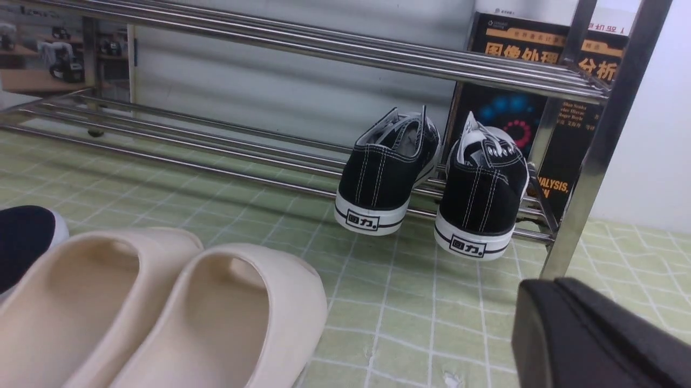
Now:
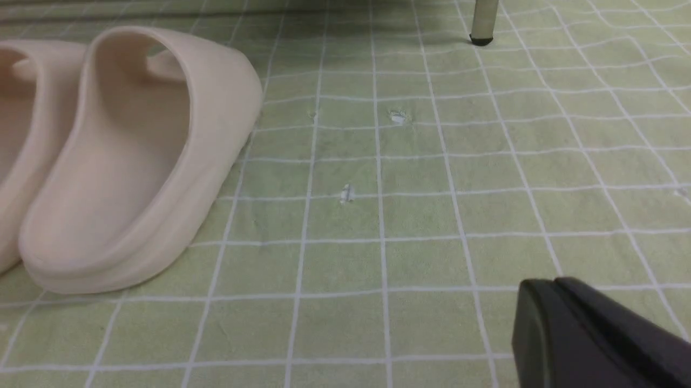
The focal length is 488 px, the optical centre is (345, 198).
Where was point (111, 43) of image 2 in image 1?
[213, 258]
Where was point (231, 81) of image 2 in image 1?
[304, 310]
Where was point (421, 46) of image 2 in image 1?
[480, 300]
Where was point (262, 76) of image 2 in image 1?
[329, 296]
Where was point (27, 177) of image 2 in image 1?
[98, 370]
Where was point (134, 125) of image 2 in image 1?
[204, 328]
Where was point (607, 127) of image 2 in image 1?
out of view
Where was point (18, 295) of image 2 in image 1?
out of view
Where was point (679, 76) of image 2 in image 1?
out of view
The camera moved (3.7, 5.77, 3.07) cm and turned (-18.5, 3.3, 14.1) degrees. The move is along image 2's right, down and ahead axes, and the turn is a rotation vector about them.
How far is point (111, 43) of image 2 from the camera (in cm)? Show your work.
Match in image 1: (213, 258)
Lens distortion: small
Corrected for the turn = (213, 258) rotated by (18.5, -3.3, -14.1) degrees = (182, 135)
Shift in y = 135 - 43 = 92 px
Pixels from centre = 135 - 198 = -63 px
Depth = (focal length * move down - pixels from centre * move ahead) / shift = (488 * 5.77 - (-63) * 3.07) / 92 = (2815.76 - (-193.41)) / 92 = 3009.17 / 92 = 32.7 cm
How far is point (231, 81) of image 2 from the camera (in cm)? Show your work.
Match in image 1: (304, 310)
Lens distortion: small
Corrected for the turn = (304, 310) rotated by (18.5, -3.3, -14.1) degrees = (286, 162)
Shift in y = 162 - 81 = 81 px
Pixels from centre = 162 - 198 = -36 px
Depth = (focal length * move down - pixels from centre * move ahead) / shift = (488 * 5.77 - (-36) * 3.07) / 81 = (2815.76 - (-110.52)) / 81 = 2926.28 / 81 = 36.1 cm
